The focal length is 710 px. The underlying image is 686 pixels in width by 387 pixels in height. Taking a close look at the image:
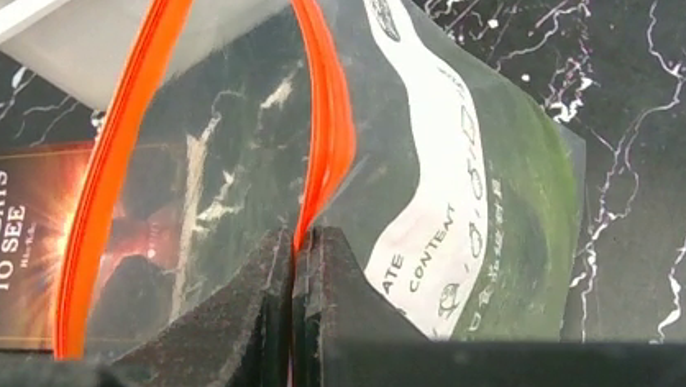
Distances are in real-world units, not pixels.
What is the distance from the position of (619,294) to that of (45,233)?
37.6cm

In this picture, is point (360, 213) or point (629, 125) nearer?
point (360, 213)

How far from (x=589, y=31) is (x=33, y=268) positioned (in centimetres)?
40.5

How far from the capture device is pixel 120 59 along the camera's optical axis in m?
0.477

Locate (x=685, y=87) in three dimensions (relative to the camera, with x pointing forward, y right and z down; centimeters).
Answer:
(41.9, 20.3, -6.3)

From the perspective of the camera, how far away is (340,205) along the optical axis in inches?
5.67

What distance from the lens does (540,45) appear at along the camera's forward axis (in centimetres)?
45.8

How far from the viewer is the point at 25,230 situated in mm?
505

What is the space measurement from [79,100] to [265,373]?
18.38 inches

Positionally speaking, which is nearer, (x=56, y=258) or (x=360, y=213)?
(x=360, y=213)

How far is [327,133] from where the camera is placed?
139mm

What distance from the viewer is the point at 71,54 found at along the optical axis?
0.450 metres

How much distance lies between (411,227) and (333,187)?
0.076ft

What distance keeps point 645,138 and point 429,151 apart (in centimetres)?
29.8

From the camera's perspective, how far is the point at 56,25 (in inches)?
16.51

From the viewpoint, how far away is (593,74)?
0.439 metres

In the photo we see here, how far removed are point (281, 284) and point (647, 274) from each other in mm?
321

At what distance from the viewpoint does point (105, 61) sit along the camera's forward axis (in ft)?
1.549

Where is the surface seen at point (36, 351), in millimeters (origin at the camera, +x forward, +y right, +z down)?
(472, -202, 104)

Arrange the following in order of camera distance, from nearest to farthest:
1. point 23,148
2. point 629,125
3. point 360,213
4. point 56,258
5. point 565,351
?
point 565,351 → point 360,213 → point 629,125 → point 56,258 → point 23,148

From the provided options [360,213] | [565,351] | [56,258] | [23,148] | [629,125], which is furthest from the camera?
[23,148]

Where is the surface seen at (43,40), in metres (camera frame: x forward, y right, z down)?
(0.426, -0.183, -0.094)
